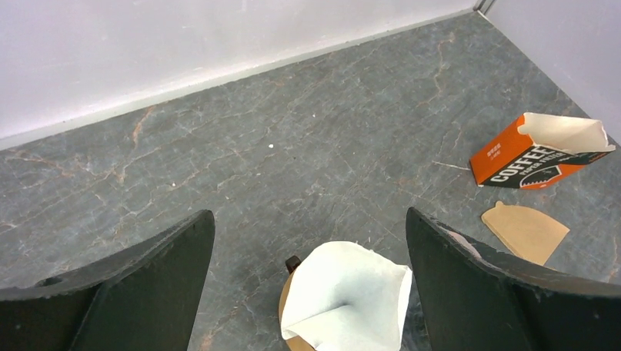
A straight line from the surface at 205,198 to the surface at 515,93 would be 25.4 inches long.
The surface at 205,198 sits 18.9 inches from the camera.
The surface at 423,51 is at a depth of 27.6 inches.
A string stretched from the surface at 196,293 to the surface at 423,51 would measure 28.0 inches.
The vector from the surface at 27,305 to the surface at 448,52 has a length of 31.3 inches.
